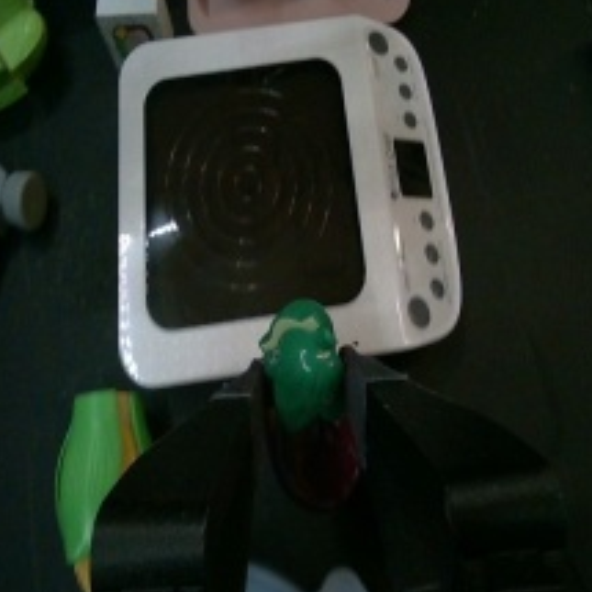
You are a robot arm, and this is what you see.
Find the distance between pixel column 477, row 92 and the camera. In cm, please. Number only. 28.4
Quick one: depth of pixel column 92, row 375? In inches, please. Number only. 9.4
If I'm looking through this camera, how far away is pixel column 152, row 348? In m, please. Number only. 0.209
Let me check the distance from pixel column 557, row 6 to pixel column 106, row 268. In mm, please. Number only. 326
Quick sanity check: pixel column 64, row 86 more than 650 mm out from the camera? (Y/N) N
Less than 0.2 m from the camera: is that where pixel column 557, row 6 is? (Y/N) N
